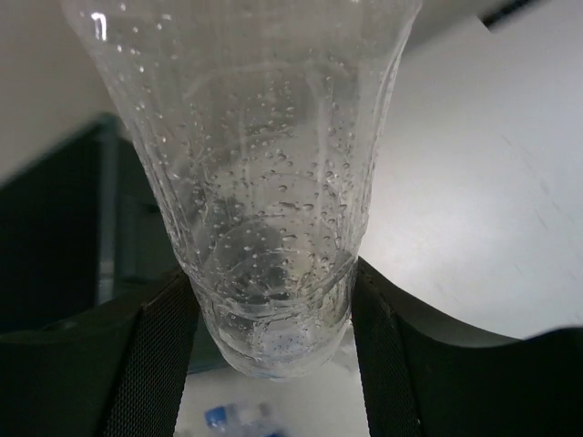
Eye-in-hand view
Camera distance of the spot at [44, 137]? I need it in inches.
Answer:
23 inches
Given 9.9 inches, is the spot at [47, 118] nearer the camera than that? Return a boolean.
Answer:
False
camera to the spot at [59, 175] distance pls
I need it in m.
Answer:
0.41 metres
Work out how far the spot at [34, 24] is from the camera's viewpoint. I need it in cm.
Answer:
43 centimetres
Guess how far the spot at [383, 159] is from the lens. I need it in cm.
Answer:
56 centimetres
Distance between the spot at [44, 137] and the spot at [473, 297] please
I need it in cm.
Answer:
70 centimetres
